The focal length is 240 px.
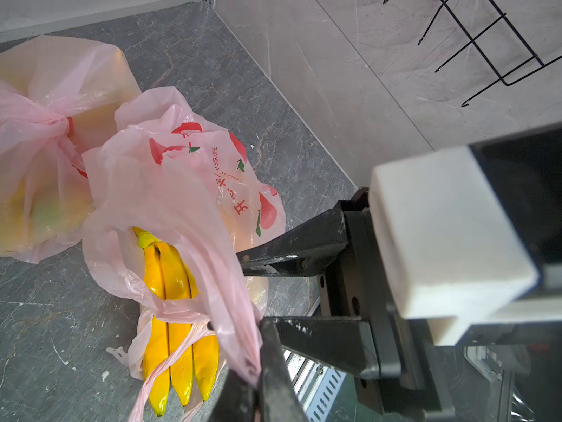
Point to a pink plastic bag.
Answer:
[177, 182]

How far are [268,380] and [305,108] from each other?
0.70 meters

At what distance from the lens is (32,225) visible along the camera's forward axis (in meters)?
0.25

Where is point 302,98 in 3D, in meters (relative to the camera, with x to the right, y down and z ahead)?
(0.058, -0.304, 0.674)

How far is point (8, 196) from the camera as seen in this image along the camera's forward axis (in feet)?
0.74

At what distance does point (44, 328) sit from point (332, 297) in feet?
1.26

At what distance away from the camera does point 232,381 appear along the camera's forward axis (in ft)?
0.21

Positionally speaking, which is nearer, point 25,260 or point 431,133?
point 25,260

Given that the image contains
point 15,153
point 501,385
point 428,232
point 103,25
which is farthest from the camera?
point 501,385

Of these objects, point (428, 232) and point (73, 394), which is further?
point (73, 394)

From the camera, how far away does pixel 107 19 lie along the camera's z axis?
445 millimetres

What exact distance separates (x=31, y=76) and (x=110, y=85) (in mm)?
76

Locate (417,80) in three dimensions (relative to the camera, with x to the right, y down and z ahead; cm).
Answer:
(27.7, -25.1, 50.3)

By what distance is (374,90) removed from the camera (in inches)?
22.05

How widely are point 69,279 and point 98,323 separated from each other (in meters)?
0.07

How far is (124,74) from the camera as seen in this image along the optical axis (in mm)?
299

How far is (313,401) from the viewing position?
17.57 inches

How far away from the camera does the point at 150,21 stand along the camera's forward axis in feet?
1.62
